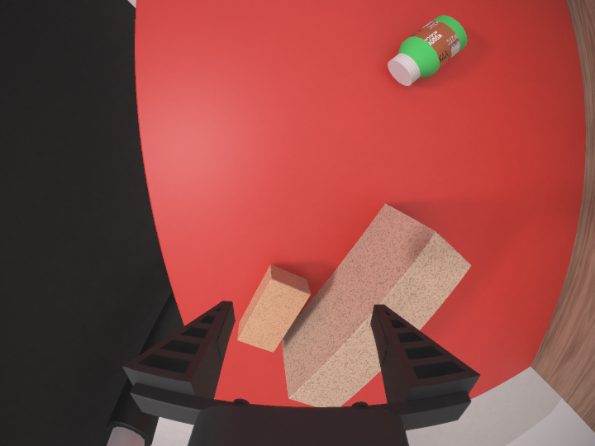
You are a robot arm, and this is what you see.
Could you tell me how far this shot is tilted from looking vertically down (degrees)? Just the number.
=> 18
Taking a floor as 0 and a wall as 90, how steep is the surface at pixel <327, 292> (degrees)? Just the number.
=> 90
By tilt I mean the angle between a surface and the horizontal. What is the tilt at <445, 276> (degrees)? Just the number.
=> 0
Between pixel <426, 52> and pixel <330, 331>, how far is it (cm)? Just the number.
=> 27
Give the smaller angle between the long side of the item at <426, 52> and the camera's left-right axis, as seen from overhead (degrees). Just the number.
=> 43
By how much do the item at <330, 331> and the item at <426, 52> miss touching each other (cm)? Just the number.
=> 12
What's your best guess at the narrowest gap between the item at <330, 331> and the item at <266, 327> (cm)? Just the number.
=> 1
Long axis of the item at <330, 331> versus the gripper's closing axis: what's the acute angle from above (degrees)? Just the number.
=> 55
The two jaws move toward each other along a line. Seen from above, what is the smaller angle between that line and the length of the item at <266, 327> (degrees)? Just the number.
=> 62
